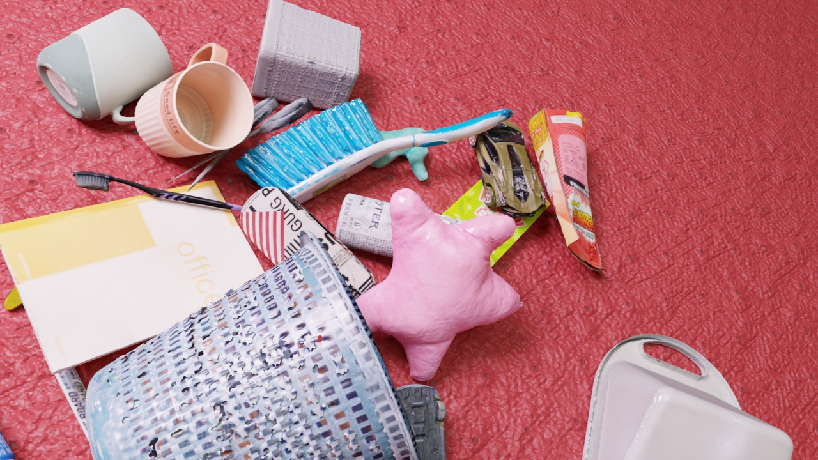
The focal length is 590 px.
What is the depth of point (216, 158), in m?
0.630
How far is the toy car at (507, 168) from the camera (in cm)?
72.0
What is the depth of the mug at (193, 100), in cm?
59.8
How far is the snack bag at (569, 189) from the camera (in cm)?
73.8
